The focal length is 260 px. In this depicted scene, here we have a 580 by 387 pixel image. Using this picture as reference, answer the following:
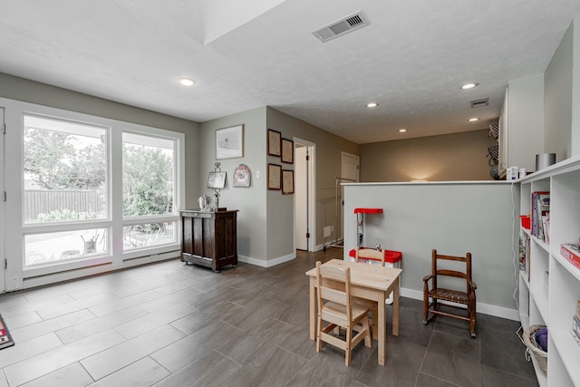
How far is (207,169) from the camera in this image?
5.27 metres

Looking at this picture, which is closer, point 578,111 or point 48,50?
point 578,111

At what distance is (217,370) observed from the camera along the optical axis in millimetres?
1838

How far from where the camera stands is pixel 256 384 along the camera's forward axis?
1694 millimetres

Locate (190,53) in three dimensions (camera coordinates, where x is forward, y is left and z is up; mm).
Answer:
(2656, 1009, 1429)

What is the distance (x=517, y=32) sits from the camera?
2.25 metres

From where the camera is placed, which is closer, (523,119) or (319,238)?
(523,119)

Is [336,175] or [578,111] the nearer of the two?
[578,111]

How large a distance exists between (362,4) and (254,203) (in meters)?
3.23

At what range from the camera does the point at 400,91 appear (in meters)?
3.65

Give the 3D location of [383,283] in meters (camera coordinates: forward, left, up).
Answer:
(1.92, -0.69, -0.66)

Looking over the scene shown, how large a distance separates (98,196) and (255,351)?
3579 mm

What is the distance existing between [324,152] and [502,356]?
454 centimetres

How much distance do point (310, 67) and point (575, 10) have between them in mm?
2164

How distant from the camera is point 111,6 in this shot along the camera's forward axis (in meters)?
2.00

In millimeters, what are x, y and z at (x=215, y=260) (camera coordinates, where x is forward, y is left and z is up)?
(4066, 1164, -1044)

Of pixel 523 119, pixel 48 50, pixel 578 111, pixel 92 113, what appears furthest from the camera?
pixel 92 113

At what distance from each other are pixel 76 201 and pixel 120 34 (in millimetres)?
2674

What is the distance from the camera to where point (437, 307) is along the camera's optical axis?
276 cm

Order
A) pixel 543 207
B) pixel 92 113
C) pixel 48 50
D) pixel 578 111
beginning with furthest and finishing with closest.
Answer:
1. pixel 92 113
2. pixel 48 50
3. pixel 578 111
4. pixel 543 207

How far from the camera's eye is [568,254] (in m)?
1.23

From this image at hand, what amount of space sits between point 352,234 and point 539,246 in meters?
1.94

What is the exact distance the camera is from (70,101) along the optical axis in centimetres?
368
